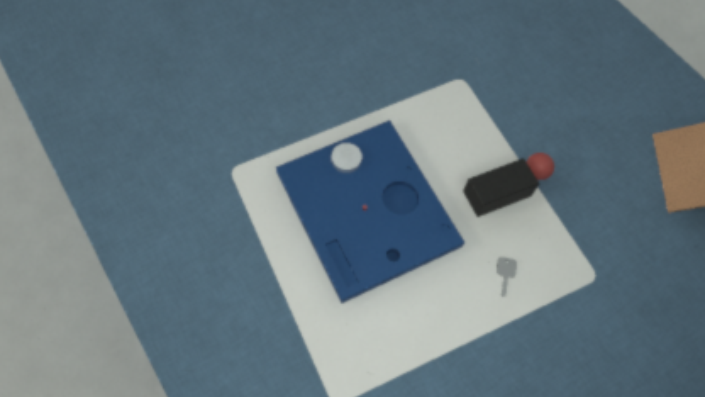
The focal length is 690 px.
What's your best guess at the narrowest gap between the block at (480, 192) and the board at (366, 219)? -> 4.1 cm
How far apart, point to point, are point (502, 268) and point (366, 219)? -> 19.5 cm
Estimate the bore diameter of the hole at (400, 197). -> 5.2 cm
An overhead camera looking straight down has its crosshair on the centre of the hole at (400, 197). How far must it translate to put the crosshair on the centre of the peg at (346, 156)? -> 9.6 cm
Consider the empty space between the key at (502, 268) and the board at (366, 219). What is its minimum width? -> 4.9 cm
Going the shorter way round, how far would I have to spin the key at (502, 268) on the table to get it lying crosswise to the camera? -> 77°
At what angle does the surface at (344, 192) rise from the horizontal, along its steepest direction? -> 0°
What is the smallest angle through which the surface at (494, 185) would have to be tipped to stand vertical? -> 90°
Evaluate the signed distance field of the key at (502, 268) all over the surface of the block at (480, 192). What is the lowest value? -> 6.4 cm
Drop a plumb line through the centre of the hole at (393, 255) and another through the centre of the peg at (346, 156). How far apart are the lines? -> 15.7 cm
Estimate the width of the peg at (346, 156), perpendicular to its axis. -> 4.3 cm
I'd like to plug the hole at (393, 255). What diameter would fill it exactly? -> 1.9 cm
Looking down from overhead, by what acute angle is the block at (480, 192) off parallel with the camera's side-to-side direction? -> 23°
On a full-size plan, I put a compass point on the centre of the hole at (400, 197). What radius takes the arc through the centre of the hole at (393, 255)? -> 8.6 cm
